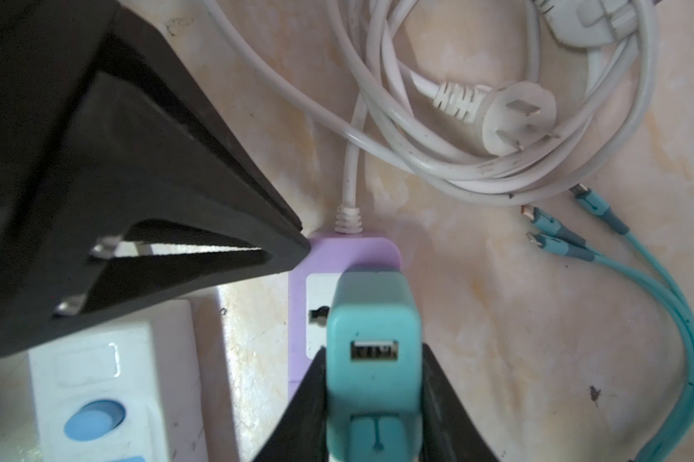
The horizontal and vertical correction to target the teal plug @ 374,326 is 0.001 metres right and 0.028 metres up.
